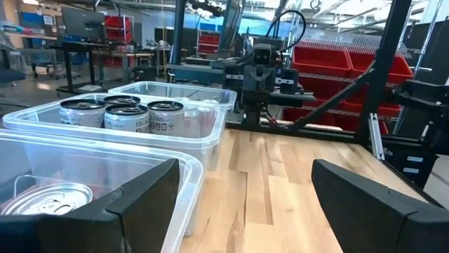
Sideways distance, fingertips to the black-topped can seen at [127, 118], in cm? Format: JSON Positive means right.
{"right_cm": -13.6}
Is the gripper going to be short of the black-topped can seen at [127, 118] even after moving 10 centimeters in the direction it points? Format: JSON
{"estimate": true}
